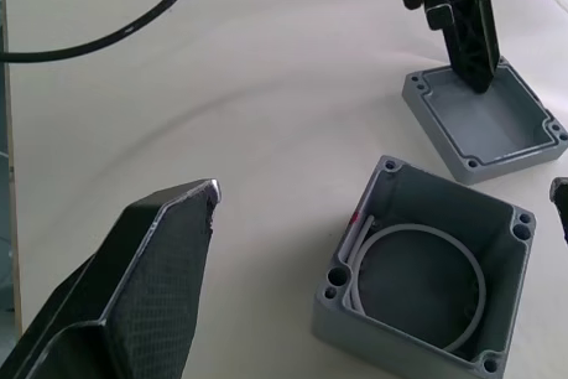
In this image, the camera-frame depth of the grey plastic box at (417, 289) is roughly 21 centimeters.
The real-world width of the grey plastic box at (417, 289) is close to 7 centimeters.
